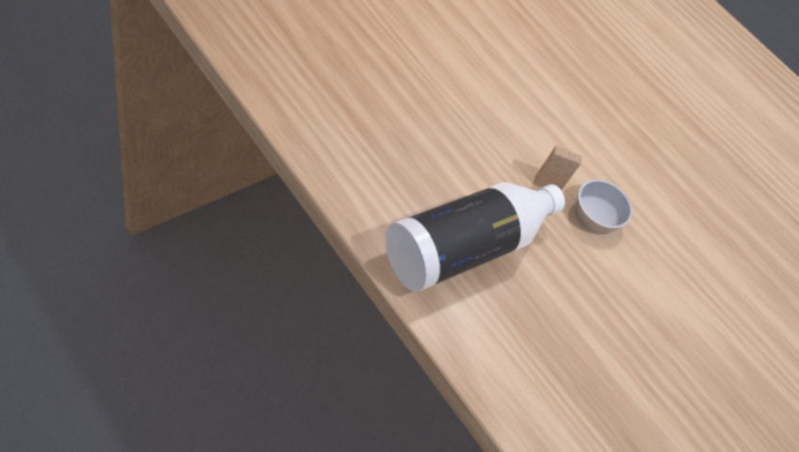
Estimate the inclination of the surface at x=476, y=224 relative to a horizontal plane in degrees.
About 15 degrees
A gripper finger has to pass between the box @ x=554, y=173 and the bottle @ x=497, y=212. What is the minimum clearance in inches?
About 1 inch
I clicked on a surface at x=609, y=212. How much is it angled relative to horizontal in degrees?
About 0 degrees
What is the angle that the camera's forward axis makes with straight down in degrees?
About 36 degrees
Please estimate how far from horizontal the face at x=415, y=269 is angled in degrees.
About 90 degrees
